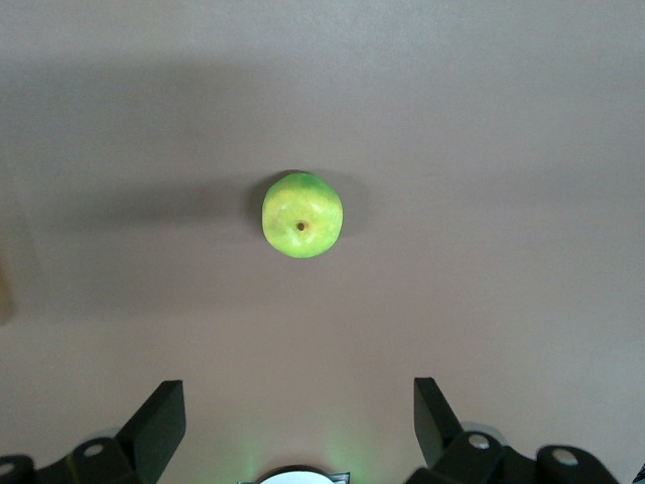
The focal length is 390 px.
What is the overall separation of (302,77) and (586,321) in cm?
50.4

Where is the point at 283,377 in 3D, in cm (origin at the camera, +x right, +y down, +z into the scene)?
(-5.6, 18.3, 53.2)

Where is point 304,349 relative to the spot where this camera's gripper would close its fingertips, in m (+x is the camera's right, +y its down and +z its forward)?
(-0.016, 0.079, 0.349)

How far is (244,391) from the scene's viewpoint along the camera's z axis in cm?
53.5

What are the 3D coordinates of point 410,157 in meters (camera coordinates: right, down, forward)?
(0.090, -0.090, 0.409)

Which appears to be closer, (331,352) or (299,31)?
(299,31)

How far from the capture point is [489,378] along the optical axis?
22.76 inches

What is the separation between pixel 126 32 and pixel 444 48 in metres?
0.284

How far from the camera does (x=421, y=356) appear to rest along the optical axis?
0.541 metres

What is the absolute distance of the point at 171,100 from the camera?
35.9 centimetres

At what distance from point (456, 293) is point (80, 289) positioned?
0.449m

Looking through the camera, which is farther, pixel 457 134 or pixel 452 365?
pixel 452 365

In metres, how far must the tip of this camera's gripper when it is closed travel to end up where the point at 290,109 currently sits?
0.284

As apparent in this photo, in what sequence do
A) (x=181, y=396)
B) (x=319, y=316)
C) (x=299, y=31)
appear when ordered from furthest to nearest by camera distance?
(x=319, y=316), (x=299, y=31), (x=181, y=396)

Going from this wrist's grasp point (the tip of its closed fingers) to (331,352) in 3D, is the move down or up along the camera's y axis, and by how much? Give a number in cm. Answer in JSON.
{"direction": "down", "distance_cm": 8.5}

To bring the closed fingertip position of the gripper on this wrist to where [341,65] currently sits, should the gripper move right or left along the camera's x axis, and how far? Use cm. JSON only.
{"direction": "right", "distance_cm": 2.6}

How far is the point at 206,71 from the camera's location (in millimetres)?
351

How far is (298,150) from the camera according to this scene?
15.48 inches

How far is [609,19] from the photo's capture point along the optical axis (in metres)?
0.367

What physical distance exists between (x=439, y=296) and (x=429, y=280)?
0.031 meters

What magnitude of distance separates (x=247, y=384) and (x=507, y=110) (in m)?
0.460

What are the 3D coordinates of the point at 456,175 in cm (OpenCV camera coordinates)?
(14.3, -7.4, 42.4)

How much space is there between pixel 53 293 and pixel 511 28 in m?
0.550

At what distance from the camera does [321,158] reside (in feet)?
1.311

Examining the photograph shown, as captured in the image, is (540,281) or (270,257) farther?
(540,281)

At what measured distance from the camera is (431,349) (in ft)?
1.763

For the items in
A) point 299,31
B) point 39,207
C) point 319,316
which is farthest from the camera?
point 319,316
